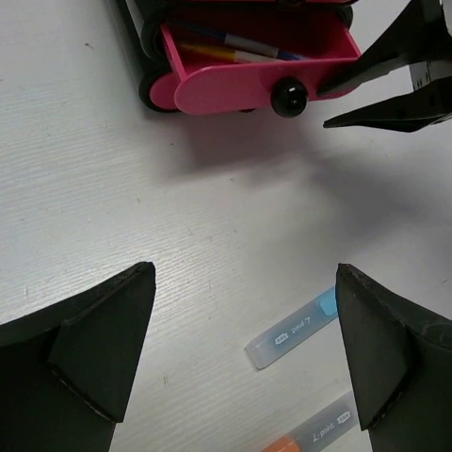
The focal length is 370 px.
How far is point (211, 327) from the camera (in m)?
0.30
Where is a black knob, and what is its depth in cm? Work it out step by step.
Location: (289, 93)
Edges: (289, 78), (289, 117)
Span in the image = 117 - 78 = 39 px
Physical span ~ 2.9 cm
Distance from the camera = focal length * physical span / span in the image = 370 * 2.9 / 39 = 27.5 cm
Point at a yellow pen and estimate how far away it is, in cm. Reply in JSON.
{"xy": [224, 54], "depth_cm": 31.1}
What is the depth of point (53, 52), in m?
0.35
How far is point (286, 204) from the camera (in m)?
0.37
